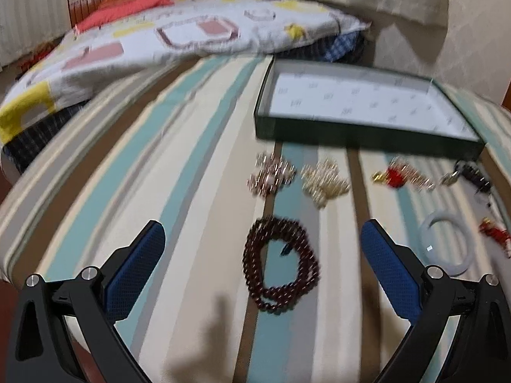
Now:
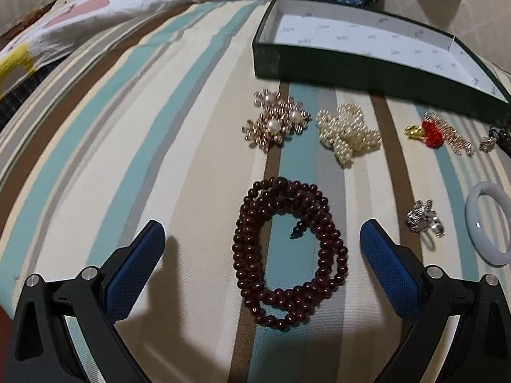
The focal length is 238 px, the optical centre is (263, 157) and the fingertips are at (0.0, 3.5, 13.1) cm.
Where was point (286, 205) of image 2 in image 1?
[278, 233]
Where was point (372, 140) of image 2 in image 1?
[342, 187]
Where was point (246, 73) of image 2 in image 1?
[249, 135]
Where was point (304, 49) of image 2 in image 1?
[294, 120]
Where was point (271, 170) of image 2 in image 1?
[268, 211]
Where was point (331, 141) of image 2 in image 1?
[310, 189]
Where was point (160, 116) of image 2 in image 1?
[183, 173]
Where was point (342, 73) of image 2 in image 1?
[325, 133]
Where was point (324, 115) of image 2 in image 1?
[307, 170]
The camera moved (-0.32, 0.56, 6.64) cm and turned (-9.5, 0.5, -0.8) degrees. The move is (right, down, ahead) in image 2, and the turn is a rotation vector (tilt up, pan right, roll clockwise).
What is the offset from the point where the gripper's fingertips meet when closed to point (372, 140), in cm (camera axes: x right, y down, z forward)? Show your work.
Same point in image 1: (342, 187)
Lens distortion: too large to triangulate
Depth by eye ≈ 15.2 cm
Right of the camera ≈ 7.5 cm
Down from the camera ≈ -1.1 cm
Offset = (right, down, depth) - fingertips = (7.5, -1.1, 15.2) - (0.0, 3.5, 13.1) = (7.5, -4.6, 2.1) cm
Between the fingers? no
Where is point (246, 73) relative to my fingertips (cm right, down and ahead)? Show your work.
Same point in image 1: (249, 135)
Lens distortion: too large to triangulate
Depth by eye ≈ 21.4 cm
Right of the camera ≈ -1.6 cm
Down from the camera ≈ -7.9 cm
Offset = (right, down, depth) - fingertips = (-1.6, -7.9, 21.4) - (0.0, 3.5, 13.1) = (-1.6, -11.4, 8.3) cm
Between the fingers? no
